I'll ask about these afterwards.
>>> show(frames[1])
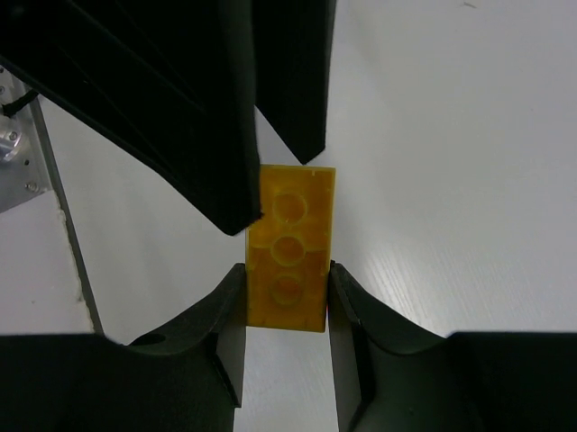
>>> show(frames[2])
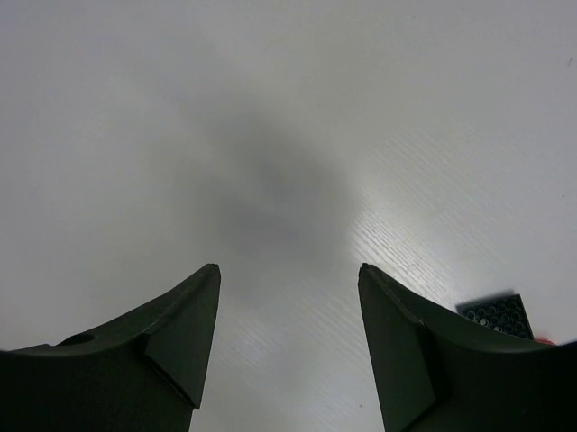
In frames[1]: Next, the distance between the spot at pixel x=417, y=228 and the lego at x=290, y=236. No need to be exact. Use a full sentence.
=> Measured in 3D, the distance from the spot at pixel x=417, y=228 to the lego at x=290, y=236 is 229 mm.
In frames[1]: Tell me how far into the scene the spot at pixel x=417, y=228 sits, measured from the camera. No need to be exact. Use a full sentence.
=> The spot at pixel x=417, y=228 has a depth from the camera of 328 mm.
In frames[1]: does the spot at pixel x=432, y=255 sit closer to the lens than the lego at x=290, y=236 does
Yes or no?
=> No
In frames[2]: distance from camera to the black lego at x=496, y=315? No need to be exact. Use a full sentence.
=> The black lego at x=496, y=315 sits 281 mm from the camera.
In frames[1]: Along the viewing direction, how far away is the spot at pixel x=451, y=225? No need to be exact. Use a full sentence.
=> The estimated depth of the spot at pixel x=451, y=225 from the camera is 323 mm.
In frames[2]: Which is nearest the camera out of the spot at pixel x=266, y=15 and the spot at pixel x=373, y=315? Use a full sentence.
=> In the comparison between the spot at pixel x=266, y=15 and the spot at pixel x=373, y=315, the closer to the camera is the spot at pixel x=373, y=315.
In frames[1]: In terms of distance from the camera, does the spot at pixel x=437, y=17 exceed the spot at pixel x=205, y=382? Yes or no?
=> Yes
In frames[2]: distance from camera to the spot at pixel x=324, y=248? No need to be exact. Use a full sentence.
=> By my estimate, the spot at pixel x=324, y=248 is 293 mm from the camera.
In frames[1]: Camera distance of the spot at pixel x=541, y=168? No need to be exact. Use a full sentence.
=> The spot at pixel x=541, y=168 sits 316 mm from the camera.
